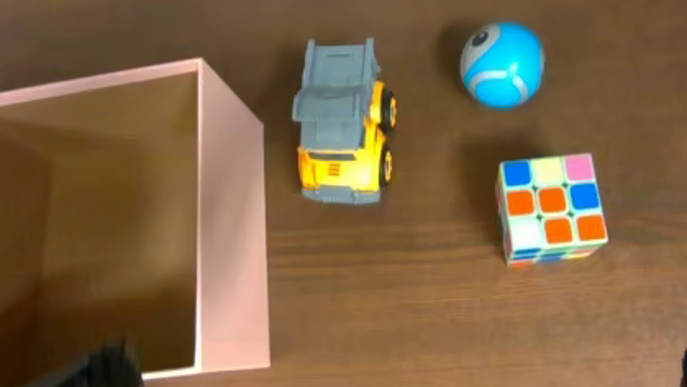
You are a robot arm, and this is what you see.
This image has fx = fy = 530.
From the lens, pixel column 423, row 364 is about 35.6 cm away.
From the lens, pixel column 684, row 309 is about 32.7 cm away.
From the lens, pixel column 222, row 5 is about 47.8 cm away.
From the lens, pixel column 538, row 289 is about 35.2 cm away.
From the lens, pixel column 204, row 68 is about 34.0 cm away.
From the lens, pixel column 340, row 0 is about 45.2 cm away.
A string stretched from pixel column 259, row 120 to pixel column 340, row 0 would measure 12.5 cm.
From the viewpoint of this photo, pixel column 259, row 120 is 43.5 cm away.
